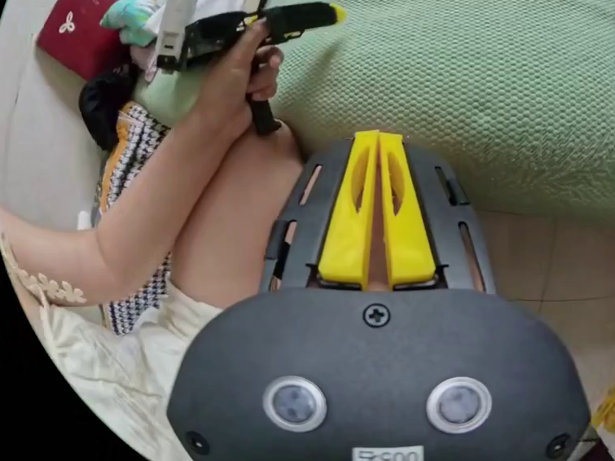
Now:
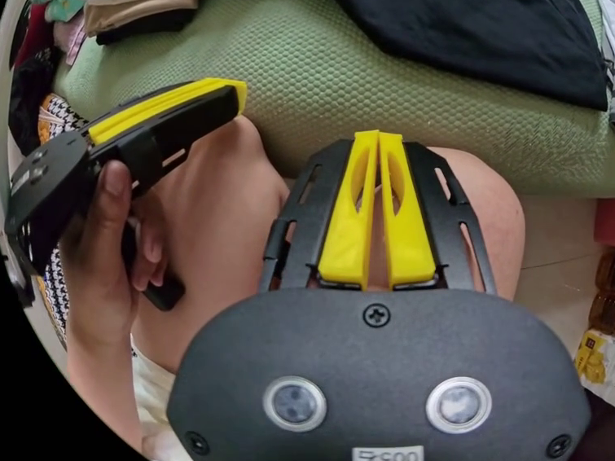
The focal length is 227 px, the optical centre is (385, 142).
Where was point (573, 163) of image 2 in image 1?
[575, 182]
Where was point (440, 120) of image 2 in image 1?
[418, 136]
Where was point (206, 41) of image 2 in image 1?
hidden
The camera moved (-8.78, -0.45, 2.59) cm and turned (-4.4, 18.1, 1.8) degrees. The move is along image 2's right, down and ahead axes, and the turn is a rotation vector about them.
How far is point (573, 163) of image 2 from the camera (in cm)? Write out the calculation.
Match in image 1: (575, 182)
Lens distortion: too large to triangulate
Depth by eye ≈ 20.7 cm
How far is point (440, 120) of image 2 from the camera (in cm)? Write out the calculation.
Match in image 1: (418, 136)
Lens distortion: small
Without the rotation = (418, 136) rotated by (4.4, -18.1, -1.8) degrees = (345, 118)
Disparity in x = 345 - 440 = -95 px
Pixels from centre = 345 - 385 = -40 px
Depth = (focal length * move right - pixels from centre * move ahead) / disparity = (227 * (-8.78) - (-40) * 2.59) / (-95) = (-1993.06 - (-103.6)) / (-95) = -1889.46 / (-95) = 19.9 cm
